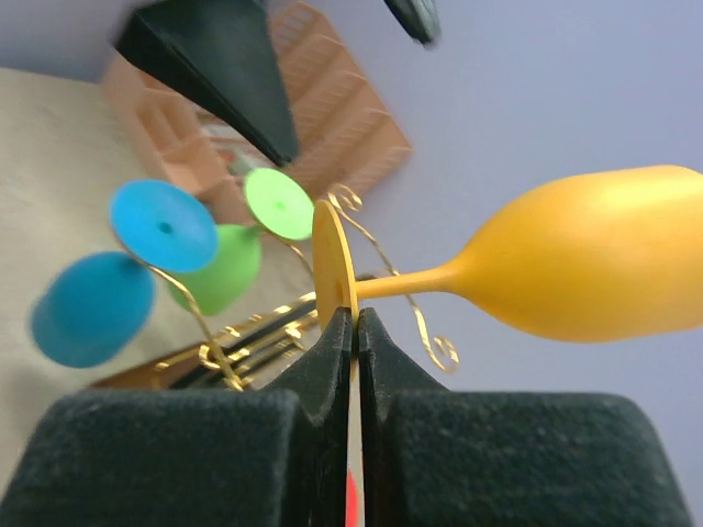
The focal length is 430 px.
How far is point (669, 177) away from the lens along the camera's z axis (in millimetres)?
182

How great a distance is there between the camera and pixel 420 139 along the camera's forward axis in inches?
30.74

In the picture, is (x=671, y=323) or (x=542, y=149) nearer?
(x=671, y=323)

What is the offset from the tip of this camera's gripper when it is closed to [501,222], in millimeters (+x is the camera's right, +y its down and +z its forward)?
(62, -36, 33)

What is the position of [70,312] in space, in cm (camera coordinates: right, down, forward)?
(-22.2, 3.3, 32.9)

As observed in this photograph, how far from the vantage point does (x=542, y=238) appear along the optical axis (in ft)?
0.559

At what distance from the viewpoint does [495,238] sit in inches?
7.04

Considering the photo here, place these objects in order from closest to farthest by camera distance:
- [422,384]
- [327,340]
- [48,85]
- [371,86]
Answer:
1. [422,384]
2. [327,340]
3. [48,85]
4. [371,86]

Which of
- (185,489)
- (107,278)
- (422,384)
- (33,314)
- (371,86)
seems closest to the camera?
(185,489)

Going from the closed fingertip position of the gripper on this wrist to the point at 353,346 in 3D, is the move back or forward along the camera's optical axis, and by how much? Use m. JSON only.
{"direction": "back", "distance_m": 0.035}

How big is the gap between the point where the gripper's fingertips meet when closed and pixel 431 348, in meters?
0.712

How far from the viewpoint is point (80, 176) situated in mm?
578

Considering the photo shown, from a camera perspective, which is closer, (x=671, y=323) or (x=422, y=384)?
(x=422, y=384)

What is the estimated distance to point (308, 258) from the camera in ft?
2.773

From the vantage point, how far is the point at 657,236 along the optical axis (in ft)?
0.545

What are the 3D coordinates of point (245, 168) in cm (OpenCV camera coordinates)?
(-19.5, -17.4, 74.2)

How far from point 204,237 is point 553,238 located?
0.239m

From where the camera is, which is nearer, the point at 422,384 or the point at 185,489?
the point at 185,489

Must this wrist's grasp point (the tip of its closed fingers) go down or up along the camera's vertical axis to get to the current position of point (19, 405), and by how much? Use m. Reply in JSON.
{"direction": "down", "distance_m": 0.113}

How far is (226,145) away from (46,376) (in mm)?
446

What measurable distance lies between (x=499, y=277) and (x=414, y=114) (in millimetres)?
665

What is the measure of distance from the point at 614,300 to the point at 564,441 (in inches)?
6.24

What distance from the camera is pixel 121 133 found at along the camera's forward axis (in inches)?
26.29

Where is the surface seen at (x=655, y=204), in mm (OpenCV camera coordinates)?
(119, -26, 171)

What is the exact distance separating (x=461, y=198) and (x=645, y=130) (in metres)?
0.286

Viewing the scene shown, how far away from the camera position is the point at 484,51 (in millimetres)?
699

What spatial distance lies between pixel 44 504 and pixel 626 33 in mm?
784
